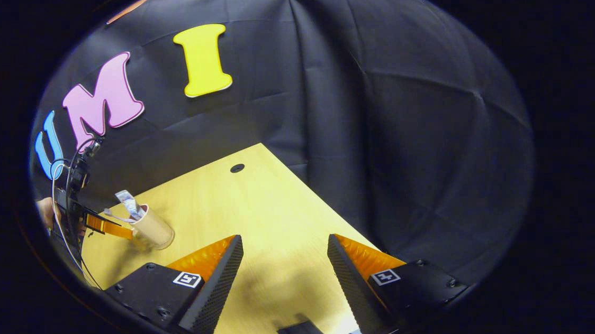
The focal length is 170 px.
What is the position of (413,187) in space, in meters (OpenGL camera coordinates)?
(0.343, -0.070, -0.417)

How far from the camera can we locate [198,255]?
0.094m

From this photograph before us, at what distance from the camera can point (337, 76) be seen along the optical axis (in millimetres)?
483

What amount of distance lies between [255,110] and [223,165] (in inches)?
10.48

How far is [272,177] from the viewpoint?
0.478 meters

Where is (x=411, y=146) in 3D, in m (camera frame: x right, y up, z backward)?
(0.305, 0.061, -0.381)

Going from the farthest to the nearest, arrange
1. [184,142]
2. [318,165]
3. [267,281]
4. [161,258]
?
1. [318,165]
2. [184,142]
3. [161,258]
4. [267,281]

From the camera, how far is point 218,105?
51.4cm

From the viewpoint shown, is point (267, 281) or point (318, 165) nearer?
point (267, 281)

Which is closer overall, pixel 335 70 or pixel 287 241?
pixel 287 241

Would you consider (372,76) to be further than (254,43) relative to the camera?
No

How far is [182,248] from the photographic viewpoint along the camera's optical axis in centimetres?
27.5

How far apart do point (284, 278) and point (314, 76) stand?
2.109 ft

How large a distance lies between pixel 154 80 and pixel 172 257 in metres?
0.574

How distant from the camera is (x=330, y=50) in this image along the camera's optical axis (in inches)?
17.29

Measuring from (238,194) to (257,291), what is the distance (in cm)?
29.5

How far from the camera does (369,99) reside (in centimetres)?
43.0

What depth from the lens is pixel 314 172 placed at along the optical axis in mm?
748

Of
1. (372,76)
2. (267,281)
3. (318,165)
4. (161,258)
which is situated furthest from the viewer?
(318,165)

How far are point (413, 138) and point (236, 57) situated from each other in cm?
60.4

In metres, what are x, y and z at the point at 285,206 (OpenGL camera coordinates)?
(-0.025, -0.100, -0.368)

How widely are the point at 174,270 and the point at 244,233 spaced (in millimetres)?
269

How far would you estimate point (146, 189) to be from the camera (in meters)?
0.511
